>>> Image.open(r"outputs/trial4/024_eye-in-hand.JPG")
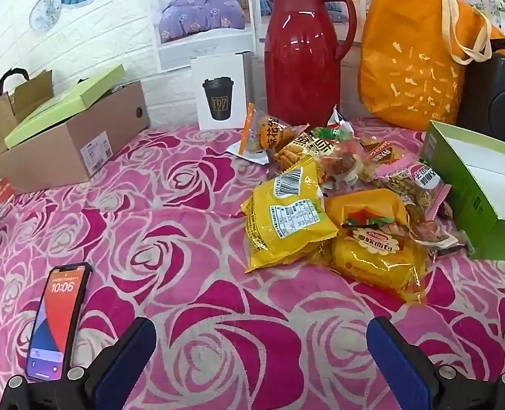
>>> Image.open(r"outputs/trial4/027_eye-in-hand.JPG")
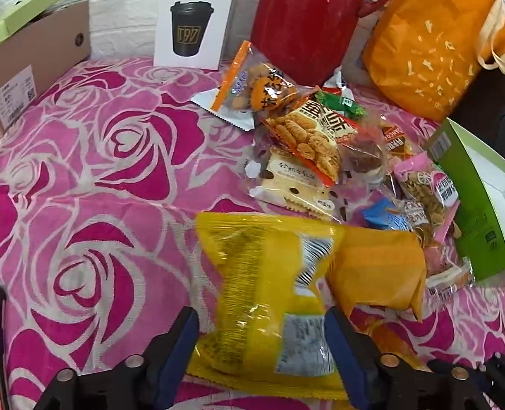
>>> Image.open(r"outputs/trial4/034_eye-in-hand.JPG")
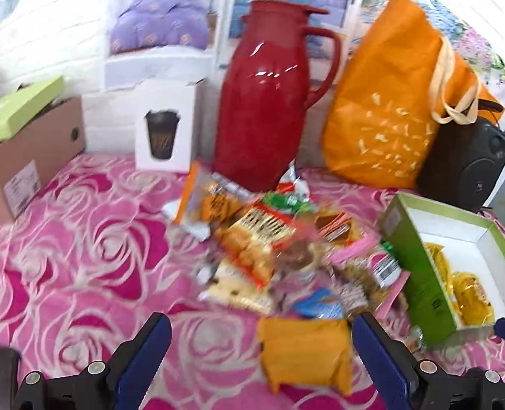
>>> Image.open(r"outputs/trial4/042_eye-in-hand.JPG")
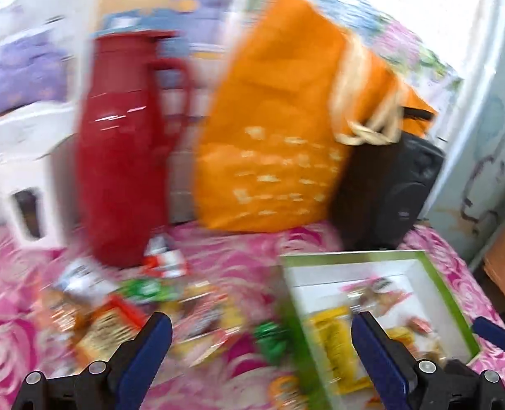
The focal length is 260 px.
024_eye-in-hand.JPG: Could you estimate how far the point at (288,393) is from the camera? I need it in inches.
5.3 inches
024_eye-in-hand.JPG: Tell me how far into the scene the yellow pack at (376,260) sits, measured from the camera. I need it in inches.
7.0 inches
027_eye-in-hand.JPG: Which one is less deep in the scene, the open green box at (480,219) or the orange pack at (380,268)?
The orange pack
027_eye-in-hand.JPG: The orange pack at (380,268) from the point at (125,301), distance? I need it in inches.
6.4 inches
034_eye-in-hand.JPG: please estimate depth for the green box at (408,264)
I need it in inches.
10.5 inches
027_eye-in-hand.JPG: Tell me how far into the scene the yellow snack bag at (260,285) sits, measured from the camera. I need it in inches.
4.3 inches
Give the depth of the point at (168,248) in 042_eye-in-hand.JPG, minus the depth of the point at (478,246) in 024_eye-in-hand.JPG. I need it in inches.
4.5 inches
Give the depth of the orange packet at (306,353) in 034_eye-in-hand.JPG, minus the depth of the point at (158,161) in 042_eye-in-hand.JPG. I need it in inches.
-4.1 inches
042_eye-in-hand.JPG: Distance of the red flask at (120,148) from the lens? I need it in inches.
9.8 inches
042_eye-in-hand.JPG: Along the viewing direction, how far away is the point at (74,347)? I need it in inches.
6.6 inches
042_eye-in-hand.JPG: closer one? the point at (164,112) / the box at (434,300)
The point at (164,112)
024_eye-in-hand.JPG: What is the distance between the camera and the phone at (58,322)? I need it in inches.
7.2 inches
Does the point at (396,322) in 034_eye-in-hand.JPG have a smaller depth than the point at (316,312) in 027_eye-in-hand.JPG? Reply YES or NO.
NO
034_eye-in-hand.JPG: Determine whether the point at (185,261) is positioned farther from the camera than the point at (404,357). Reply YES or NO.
YES
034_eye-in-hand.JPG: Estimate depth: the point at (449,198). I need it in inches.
14.5 inches
